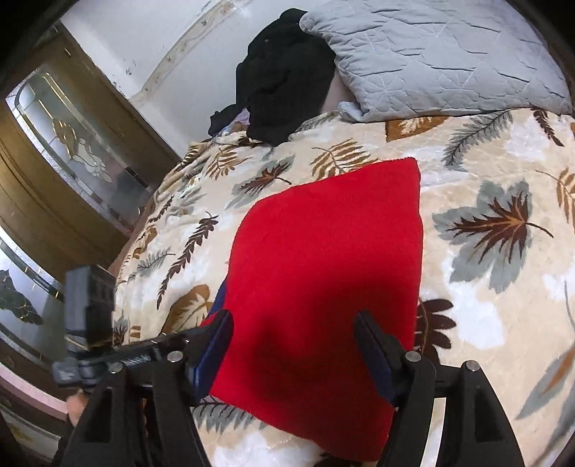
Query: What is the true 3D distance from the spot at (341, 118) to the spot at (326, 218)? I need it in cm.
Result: 35.4 cm.
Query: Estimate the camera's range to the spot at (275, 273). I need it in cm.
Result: 19.6 cm.
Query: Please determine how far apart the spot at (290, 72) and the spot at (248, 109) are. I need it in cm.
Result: 19.2 cm.
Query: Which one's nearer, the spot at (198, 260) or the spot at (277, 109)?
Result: The spot at (198, 260).
